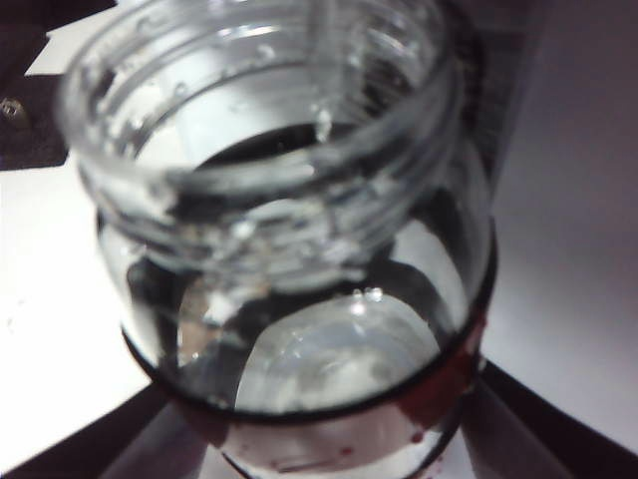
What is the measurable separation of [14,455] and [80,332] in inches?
2.65

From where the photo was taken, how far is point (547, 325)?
0.257m

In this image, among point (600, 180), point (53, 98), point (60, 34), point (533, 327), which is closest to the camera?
point (533, 327)

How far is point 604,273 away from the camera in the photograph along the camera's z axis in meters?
0.275

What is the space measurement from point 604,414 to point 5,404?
310 millimetres

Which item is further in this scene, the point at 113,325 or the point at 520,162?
the point at 520,162

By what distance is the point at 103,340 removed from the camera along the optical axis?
0.850 ft

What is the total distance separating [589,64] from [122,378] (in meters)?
0.420

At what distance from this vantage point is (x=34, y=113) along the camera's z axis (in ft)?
1.230

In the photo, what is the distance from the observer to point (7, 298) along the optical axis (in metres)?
0.277

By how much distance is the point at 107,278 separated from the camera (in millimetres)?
283

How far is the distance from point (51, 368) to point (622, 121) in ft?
1.401

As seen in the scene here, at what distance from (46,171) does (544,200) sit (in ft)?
1.184

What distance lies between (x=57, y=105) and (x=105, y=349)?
0.232 meters

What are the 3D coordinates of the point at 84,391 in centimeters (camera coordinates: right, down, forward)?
(-12.8, 8.1, 24.2)

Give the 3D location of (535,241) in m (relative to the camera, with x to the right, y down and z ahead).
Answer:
(0.135, 0.002, 0.291)

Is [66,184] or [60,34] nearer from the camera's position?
[66,184]

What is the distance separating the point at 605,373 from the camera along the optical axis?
0.789 feet

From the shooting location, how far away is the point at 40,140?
353mm

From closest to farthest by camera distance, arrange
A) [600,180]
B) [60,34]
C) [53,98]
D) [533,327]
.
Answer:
[533,327] → [600,180] → [53,98] → [60,34]

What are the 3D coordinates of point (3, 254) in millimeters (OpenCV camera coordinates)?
(-209, 11, 296)

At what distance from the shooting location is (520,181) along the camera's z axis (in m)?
0.321

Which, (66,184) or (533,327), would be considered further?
(66,184)
